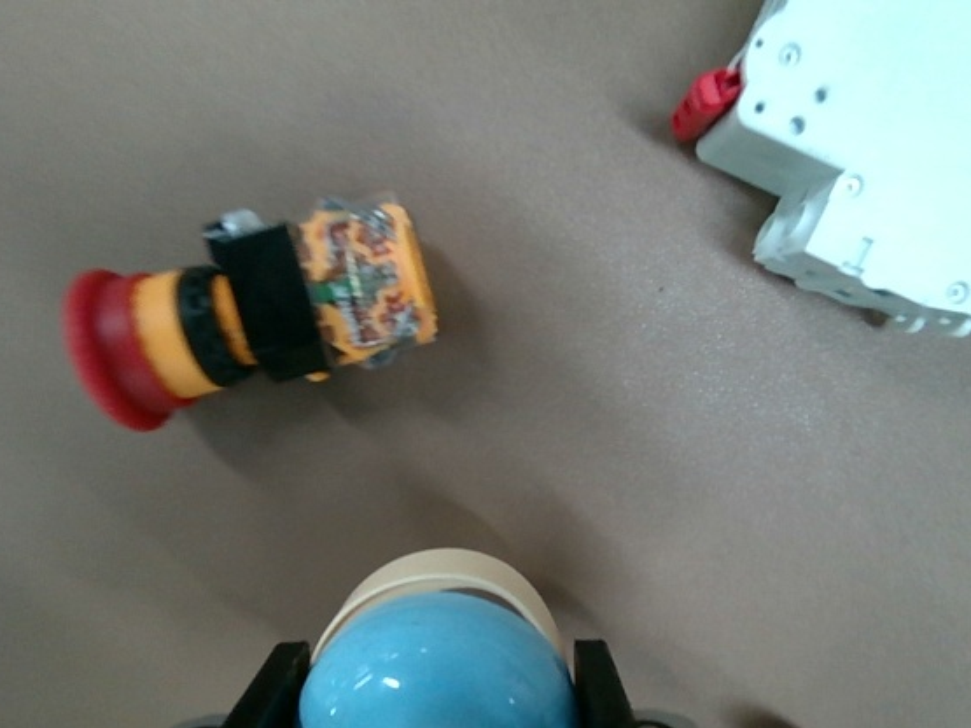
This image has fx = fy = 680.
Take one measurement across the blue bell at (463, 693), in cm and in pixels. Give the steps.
Actual size ≈ 5.2 cm
Edge pixels: (301, 693), (572, 693)
Size in the image = 572 − 301 = 271 px
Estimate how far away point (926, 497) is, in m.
0.169
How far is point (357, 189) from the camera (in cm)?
16.6
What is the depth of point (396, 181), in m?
0.165
